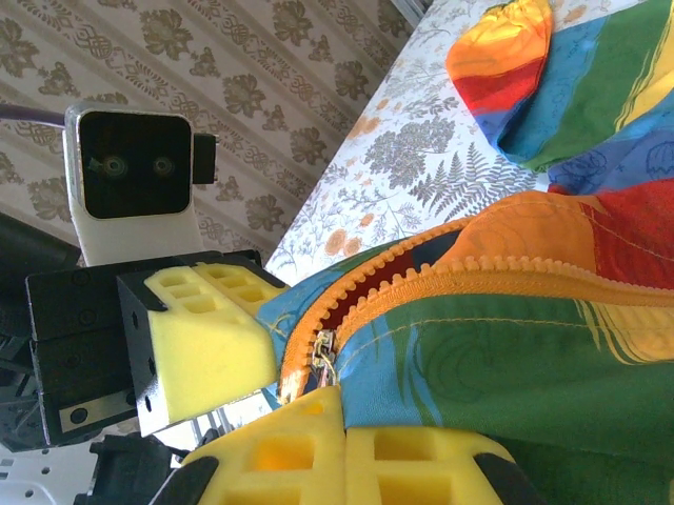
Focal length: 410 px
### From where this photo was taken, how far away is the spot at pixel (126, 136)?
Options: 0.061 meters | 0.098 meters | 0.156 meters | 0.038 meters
0.156 meters

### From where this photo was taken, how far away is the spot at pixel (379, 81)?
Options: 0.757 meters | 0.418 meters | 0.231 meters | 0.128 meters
0.757 meters

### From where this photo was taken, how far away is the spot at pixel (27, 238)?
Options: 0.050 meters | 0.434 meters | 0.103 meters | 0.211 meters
0.211 meters

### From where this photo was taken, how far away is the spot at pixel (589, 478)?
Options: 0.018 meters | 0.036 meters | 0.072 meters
0.072 meters

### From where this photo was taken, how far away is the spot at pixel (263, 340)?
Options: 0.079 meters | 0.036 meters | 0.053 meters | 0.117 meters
0.117 meters

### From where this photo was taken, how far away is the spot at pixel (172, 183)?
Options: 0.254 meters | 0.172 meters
0.172 meters

